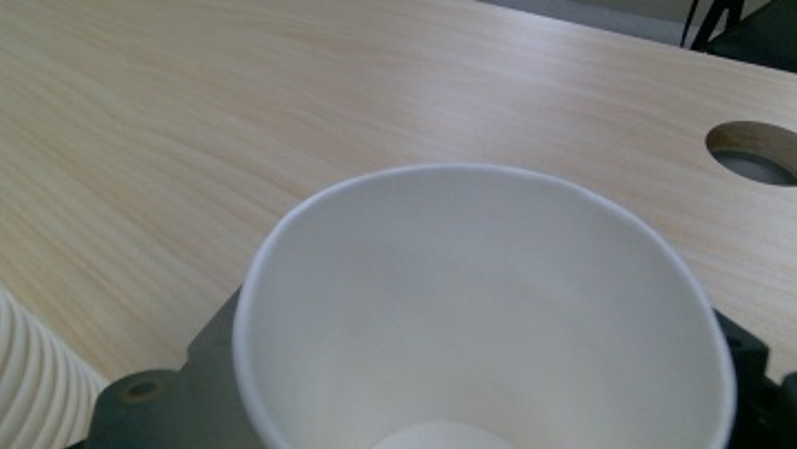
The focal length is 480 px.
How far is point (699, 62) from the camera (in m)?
0.276
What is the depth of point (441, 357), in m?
0.114
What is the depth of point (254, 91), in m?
0.276
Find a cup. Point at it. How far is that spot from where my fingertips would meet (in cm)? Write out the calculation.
Where the fingertips would meet: pixel (446, 291), depth ≈ 11.2 cm
Cup: pixel (485, 373), depth ≈ 11.5 cm
Ahead = object depth − fingertip depth = 11.5 − 11.2 = 0.3 cm
Right of the fingertips ≈ 1.0 cm
Down from the fingertips ≈ 2.0 cm
Straight-line distance = √(ahead² + right² + down²) = √(0.3² + 1.0² + 2.0²) = 2.3 cm
